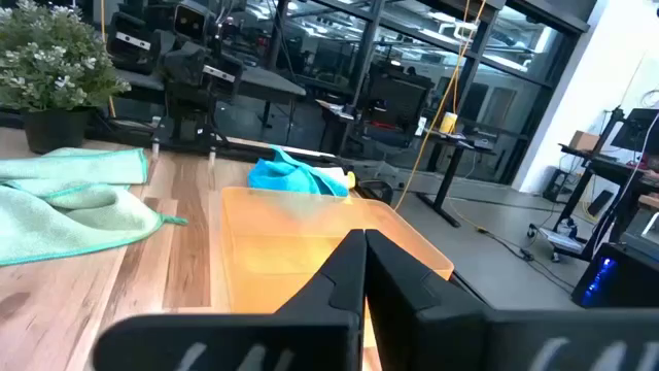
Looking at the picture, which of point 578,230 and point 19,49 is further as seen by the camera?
point 578,230

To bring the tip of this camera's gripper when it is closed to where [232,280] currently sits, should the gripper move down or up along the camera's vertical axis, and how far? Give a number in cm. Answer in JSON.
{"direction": "down", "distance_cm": 7.6}

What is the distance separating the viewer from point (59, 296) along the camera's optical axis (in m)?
0.284

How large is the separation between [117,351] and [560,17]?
5.441 metres

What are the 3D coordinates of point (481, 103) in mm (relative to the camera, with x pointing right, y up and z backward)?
(2017, 1147, -4626)

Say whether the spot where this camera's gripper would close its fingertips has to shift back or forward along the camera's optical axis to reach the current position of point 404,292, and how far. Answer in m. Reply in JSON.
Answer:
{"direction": "back", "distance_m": 0.043}

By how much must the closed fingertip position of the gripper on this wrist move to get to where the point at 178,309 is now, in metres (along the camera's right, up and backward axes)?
(-0.157, -0.096, -0.202)

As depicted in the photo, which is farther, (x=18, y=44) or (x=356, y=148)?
(x=356, y=148)

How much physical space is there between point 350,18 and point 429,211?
2187 mm

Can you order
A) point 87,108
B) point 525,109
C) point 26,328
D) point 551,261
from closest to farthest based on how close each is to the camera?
1. point 26,328
2. point 87,108
3. point 551,261
4. point 525,109

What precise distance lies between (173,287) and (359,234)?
0.984 feet

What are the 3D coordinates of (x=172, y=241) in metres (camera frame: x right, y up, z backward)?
(-0.198, -0.067, -0.406)

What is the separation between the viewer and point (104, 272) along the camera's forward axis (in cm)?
32.3

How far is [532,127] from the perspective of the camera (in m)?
4.934

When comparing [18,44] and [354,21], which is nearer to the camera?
[18,44]

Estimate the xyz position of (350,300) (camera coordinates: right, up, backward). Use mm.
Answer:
(3, -21, -62)

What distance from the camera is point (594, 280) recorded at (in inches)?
97.11

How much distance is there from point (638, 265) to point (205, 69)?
2.867 meters

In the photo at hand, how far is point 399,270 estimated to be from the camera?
0.076 meters

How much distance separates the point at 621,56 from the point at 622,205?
2.819m

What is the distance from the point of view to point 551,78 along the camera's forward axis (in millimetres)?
4656

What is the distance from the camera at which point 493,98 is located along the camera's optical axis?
4636mm

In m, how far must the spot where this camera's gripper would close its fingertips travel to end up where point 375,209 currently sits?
0.438

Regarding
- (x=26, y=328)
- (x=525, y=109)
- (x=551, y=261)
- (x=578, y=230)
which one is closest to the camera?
(x=26, y=328)

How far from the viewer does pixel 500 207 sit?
4368mm

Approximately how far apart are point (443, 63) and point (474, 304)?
14.385ft

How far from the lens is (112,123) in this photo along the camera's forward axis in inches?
27.38
